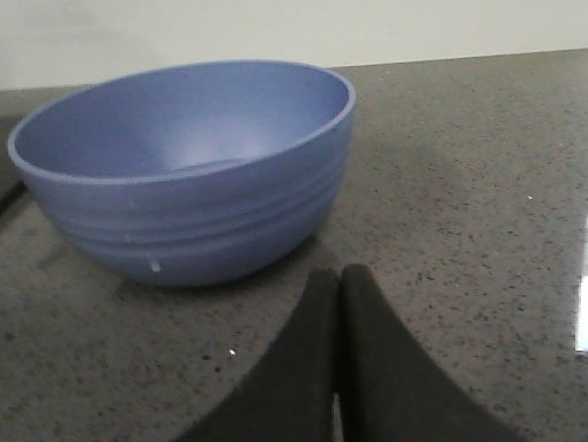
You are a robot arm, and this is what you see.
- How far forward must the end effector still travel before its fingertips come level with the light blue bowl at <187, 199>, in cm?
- I'd say 7.9 cm.
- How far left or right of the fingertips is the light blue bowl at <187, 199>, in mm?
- Looks like 54 mm left.
